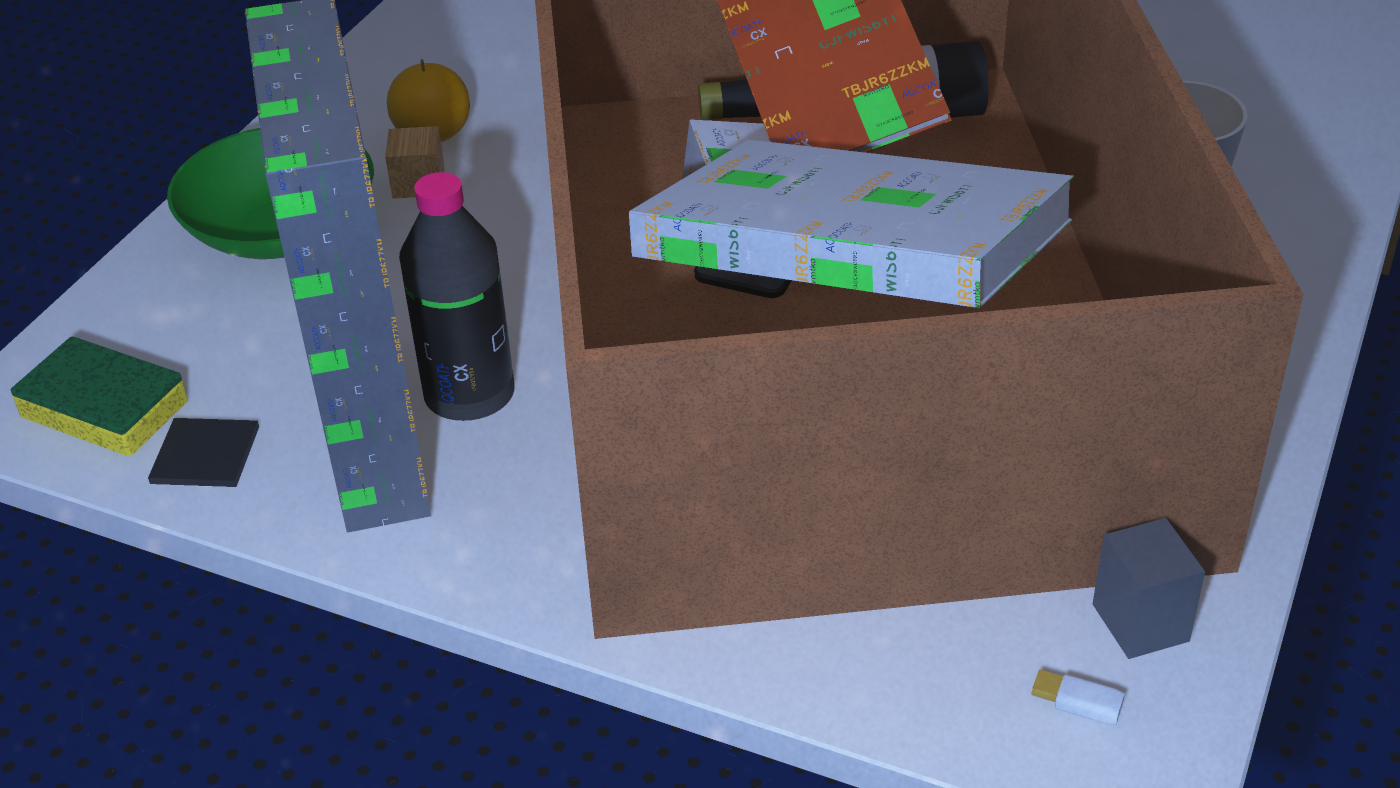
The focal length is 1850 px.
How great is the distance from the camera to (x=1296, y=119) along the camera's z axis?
1519 mm

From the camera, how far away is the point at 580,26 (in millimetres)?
1514

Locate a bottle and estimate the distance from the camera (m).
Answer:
(456,305), 1.209 m

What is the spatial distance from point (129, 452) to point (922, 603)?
543mm

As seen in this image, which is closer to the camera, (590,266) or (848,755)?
(848,755)

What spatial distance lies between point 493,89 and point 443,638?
60.4cm

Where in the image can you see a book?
(856, 220)

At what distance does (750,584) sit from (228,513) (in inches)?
14.09

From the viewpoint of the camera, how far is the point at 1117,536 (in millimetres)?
1091

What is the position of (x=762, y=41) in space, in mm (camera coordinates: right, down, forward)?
(44, -246, 1296)

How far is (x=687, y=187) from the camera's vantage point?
115.5 centimetres

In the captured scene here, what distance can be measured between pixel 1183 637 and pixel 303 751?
1.07 m

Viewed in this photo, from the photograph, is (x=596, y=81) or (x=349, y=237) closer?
(x=349, y=237)

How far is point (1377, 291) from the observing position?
2.39 metres

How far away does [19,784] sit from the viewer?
6.141 ft

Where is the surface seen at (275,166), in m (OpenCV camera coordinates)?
(-0.233, -0.125, 1.016)

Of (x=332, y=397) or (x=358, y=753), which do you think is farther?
(x=358, y=753)

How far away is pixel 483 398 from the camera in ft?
4.16

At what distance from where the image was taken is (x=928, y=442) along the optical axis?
1.05 metres
